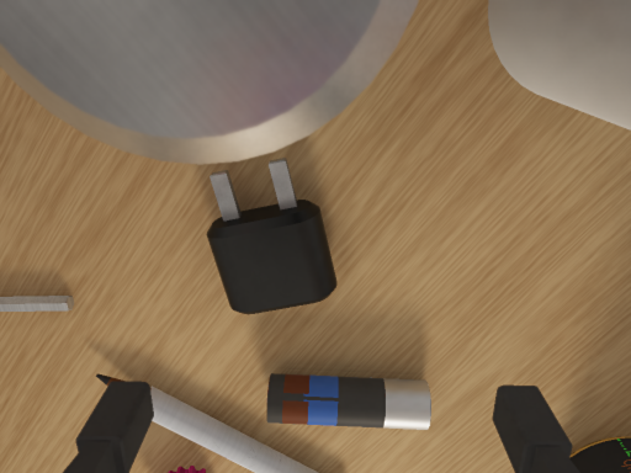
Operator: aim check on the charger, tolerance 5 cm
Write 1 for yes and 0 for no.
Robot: 1
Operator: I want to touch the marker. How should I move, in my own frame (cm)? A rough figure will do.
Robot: Left 5 cm, down 9 cm, forward 8 cm.
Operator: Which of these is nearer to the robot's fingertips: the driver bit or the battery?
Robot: The battery.
